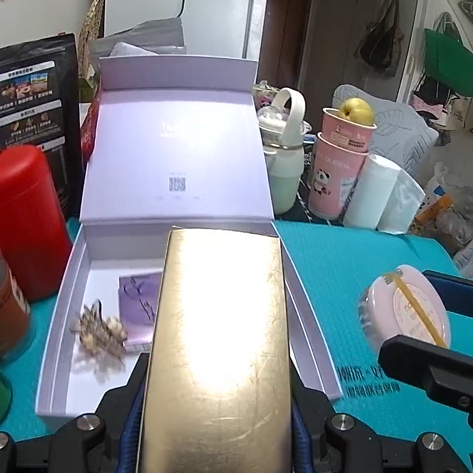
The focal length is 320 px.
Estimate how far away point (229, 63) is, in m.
0.372
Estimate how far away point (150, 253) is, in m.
0.371
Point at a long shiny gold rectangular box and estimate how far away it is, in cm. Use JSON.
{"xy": [214, 443], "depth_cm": 8.2}
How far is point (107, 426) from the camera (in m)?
0.077
